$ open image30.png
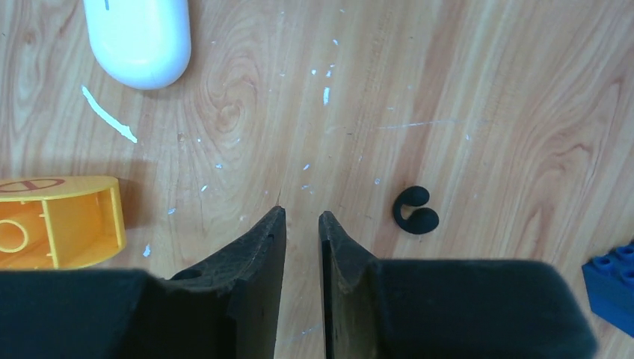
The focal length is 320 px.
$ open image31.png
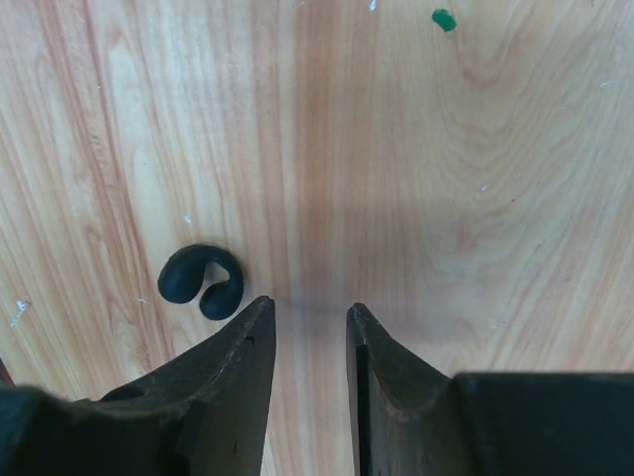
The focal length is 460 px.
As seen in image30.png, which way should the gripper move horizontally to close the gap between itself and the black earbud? right
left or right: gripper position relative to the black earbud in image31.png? right
